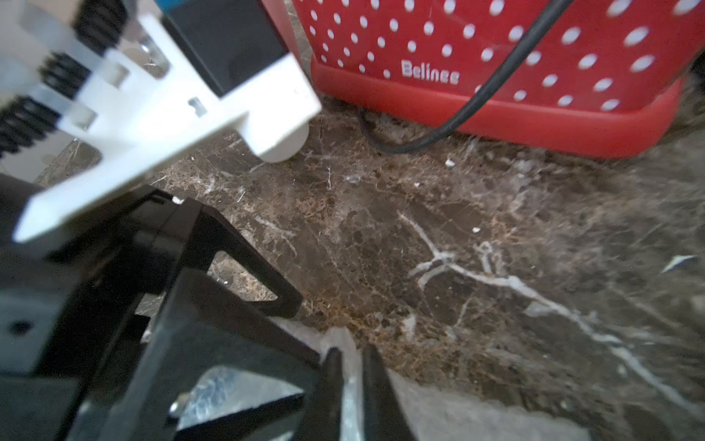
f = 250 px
> Figure out whether pixel column 253, row 254 or pixel column 61, row 17 is nearer the camera.
Pixel column 61, row 17.
> What's the camera's distance to pixel column 152, row 113?
3.2 inches.
> Who is nearer to the camera, pixel column 548, row 334 or pixel column 375, row 24?
Pixel column 548, row 334.
> Estimate the distance between the camera and pixel column 423, row 334.
6.1 inches.
> depth of pixel column 260, row 65
3.2 inches.
> Checking: how far is pixel column 253, row 254 from pixel column 548, row 334?
6.8 inches.
